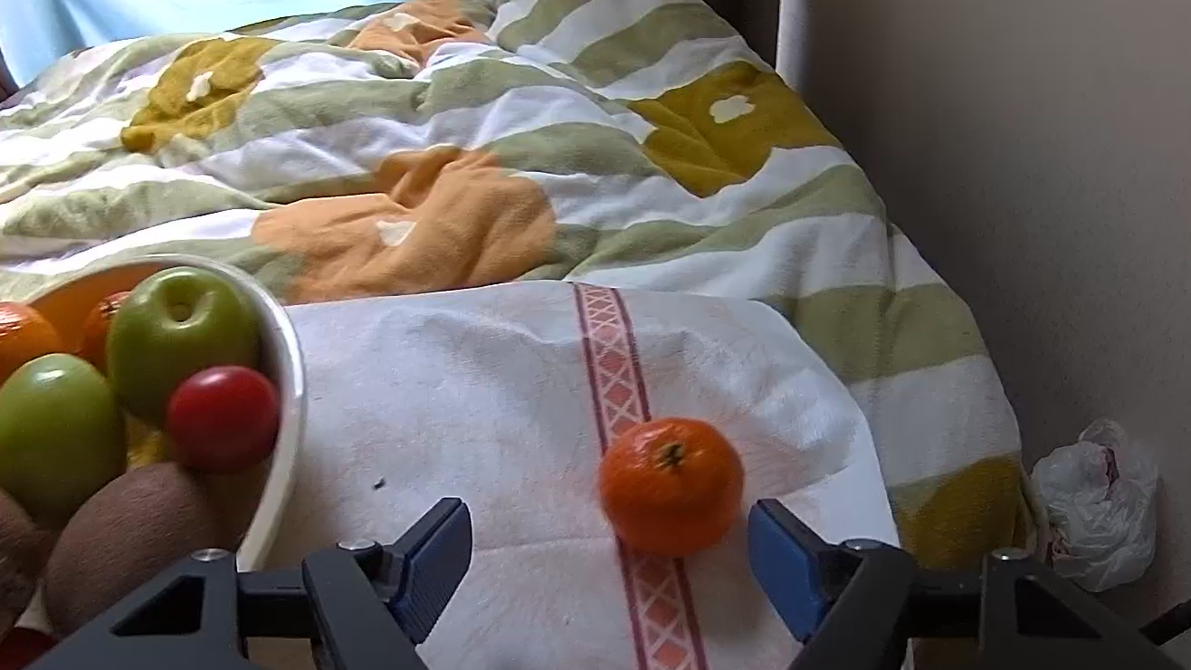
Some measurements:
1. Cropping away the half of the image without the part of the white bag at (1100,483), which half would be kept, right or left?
right
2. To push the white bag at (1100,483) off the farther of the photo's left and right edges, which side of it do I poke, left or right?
right
